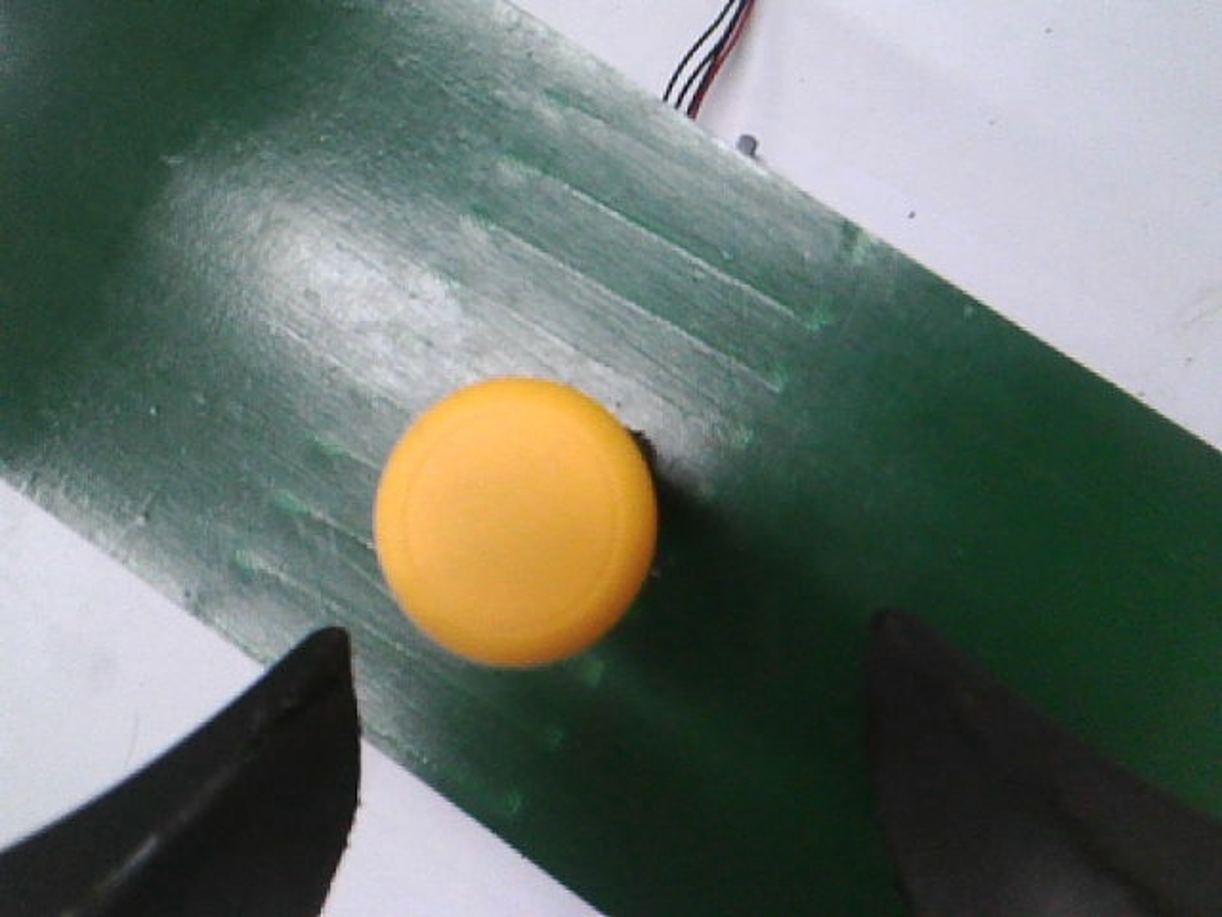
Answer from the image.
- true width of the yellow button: 1.5 inches.
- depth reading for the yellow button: 4.8 inches.
